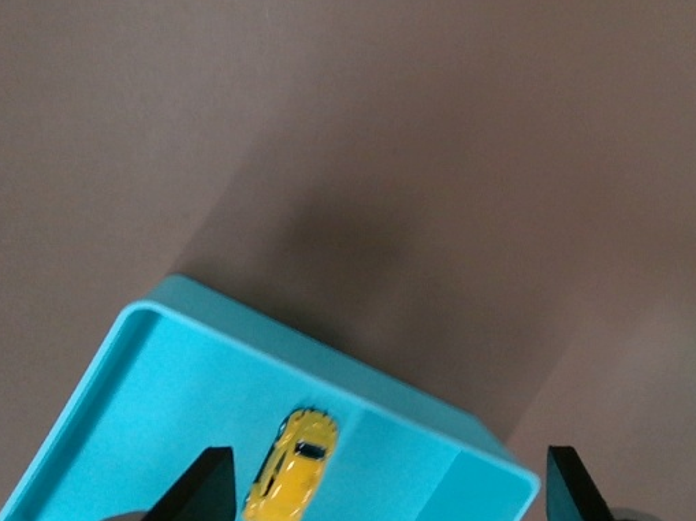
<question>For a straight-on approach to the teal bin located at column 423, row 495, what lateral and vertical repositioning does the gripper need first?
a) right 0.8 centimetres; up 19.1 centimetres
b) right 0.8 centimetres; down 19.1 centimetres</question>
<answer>b)</answer>
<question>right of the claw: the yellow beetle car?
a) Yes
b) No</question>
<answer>b)</answer>
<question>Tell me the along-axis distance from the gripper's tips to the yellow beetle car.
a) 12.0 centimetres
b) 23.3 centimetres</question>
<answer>b)</answer>
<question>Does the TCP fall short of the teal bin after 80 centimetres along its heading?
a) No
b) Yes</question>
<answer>a)</answer>
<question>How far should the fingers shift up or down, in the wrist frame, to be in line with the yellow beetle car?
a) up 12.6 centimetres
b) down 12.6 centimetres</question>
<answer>b)</answer>
